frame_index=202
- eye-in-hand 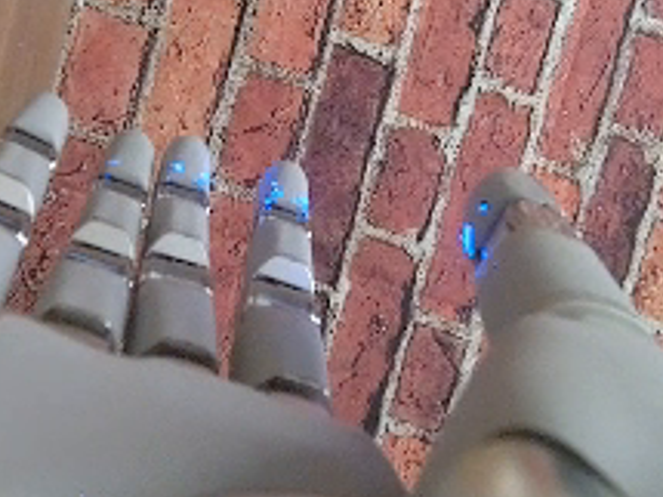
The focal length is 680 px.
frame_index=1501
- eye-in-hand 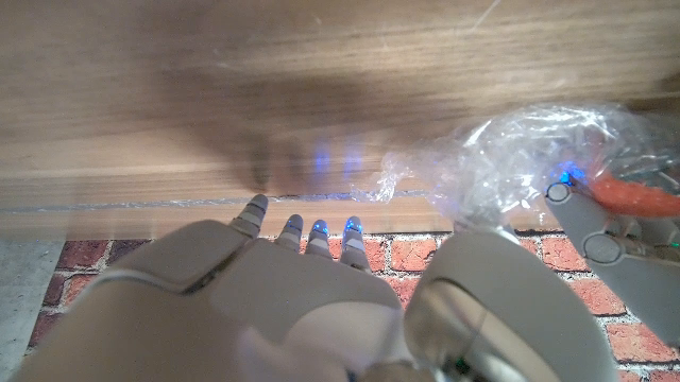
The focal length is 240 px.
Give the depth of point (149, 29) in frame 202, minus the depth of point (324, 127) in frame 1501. 42.2 centimetres
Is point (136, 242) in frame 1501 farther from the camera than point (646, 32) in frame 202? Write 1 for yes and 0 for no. 0
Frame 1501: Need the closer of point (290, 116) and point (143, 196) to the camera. point (290, 116)
